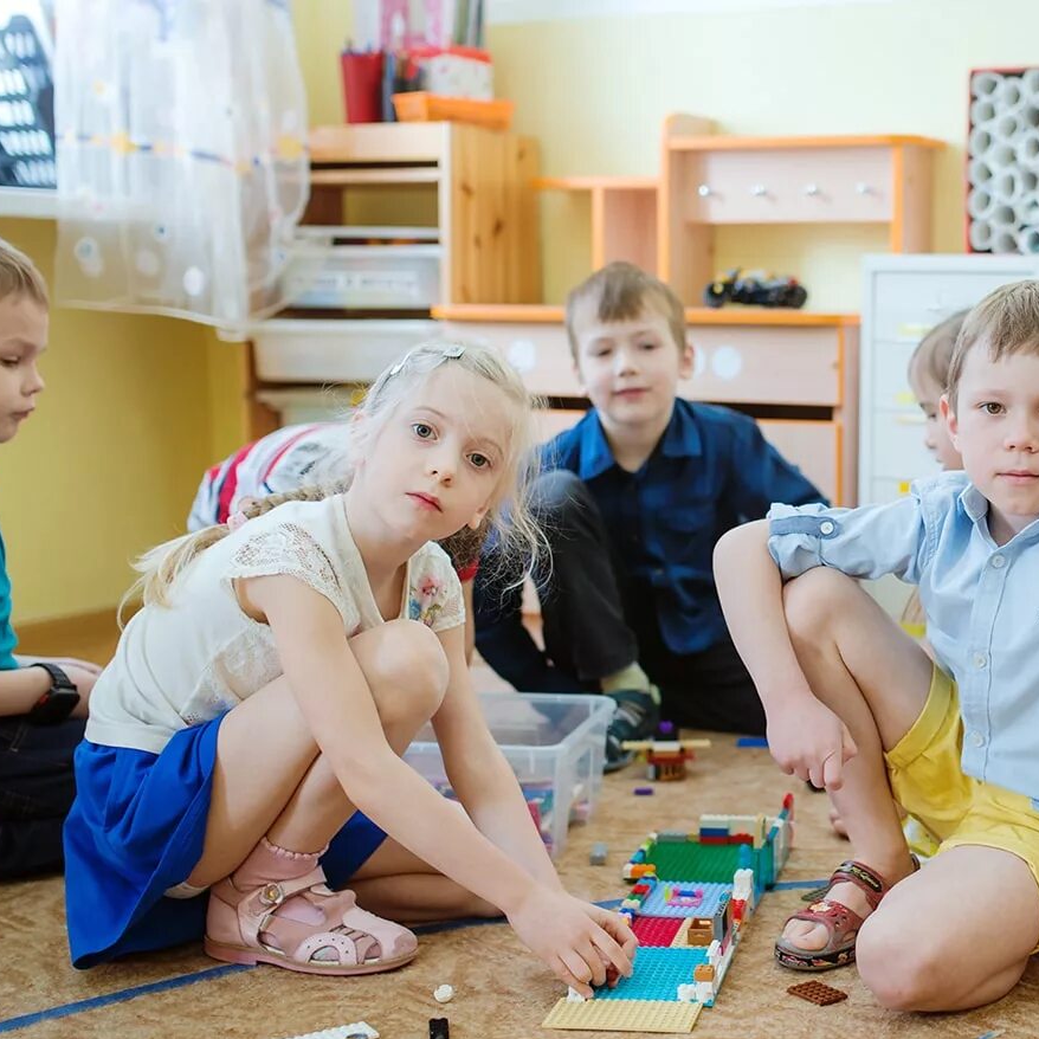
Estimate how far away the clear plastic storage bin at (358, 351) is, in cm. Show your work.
Edge pixels: (251, 336), (439, 336)
Actual span ~ 32.8 cm
Apparent span = 439 - 251 = 188 px
Focal length ~ 1670 px
Distance from the camera = focal length * actual span / apparent span = 1670 * 32.8 / 188 = 291.4 cm
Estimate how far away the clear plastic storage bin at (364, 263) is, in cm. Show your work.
Edge pixels: (288, 268), (442, 268)
Actual span ~ 26.9 cm
Apparent span = 442 - 288 = 154 px
Distance from the camera = focal length * actual span / apparent span = 1670 * 26.9 / 154 = 291.7 cm
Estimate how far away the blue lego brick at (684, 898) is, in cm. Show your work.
Edge pixels: (642, 899), (727, 901)
Actual span ~ 7.5 cm
Apparent span = sqrt((727 - 642)**2 + (901 - 899)**2) = 85 px
Distance from the camera = focal length * actual span / apparent span = 1670 * 7.5 / 85 = 147.4 cm
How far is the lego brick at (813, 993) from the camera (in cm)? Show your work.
Edge pixels: (787, 989), (847, 998)
Actual span ~ 4.8 cm
Apparent span = sqrt((847 - 787)**2 + (998 - 989)**2) = 61 px
Distance from the camera = focal length * actual span / apparent span = 1670 * 4.8 / 61 = 131.4 cm
